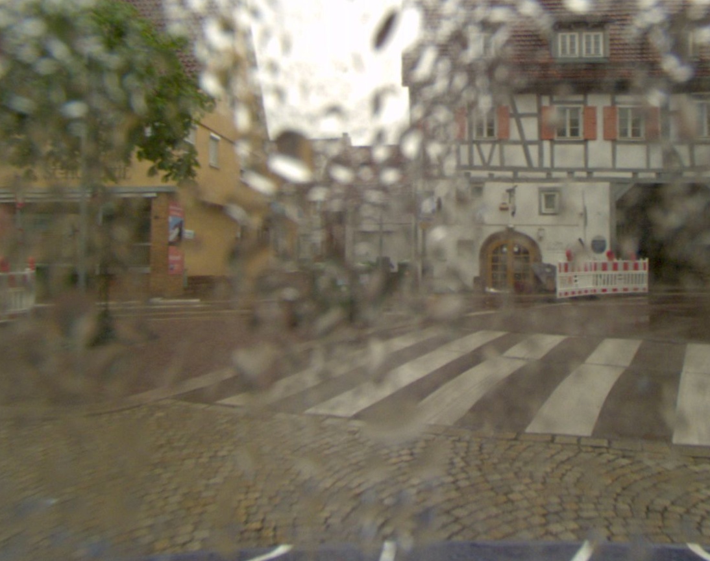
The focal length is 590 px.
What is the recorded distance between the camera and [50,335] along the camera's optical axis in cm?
1098

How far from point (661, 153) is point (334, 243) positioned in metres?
28.3

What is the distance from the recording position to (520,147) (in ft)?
63.3

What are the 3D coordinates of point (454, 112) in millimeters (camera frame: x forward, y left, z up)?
(19669, -3498, 5747)

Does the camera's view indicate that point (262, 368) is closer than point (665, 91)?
Yes

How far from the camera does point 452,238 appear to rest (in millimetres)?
19631

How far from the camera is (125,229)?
20.5m

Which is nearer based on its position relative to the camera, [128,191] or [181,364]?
[181,364]

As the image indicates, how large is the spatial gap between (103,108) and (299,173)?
1595 inches

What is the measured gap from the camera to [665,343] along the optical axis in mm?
8746

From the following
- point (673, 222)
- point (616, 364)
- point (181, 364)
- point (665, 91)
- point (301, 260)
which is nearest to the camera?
point (616, 364)

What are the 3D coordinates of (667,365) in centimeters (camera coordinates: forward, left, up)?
(722, -394, -105)

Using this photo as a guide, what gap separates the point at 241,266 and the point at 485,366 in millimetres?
18569

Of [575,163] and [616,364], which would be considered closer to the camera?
[616,364]

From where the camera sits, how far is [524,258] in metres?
19.4

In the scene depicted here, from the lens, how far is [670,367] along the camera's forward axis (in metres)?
6.95

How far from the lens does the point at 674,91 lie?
18.7 metres

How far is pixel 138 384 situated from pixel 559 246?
15.5 meters

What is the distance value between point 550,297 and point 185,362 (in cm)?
1233

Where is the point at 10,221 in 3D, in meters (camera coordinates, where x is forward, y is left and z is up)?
(19.81, 11.02, 1.98)

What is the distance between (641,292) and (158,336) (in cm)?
1321

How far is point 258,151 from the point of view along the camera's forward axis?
25.7 meters

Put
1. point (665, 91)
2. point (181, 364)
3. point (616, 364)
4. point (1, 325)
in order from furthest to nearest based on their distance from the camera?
point (665, 91) > point (1, 325) > point (181, 364) > point (616, 364)
